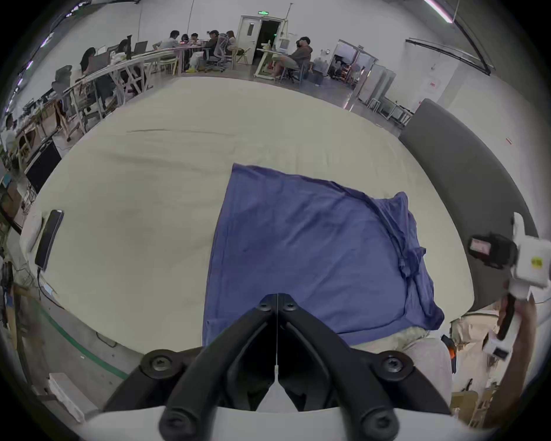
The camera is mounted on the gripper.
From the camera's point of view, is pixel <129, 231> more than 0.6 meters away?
no
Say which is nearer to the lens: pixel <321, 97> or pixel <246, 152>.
pixel <246, 152>
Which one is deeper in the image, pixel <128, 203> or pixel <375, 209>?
pixel <375, 209>
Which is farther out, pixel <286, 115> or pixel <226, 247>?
pixel <286, 115>
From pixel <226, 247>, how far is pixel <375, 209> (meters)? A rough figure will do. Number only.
0.39
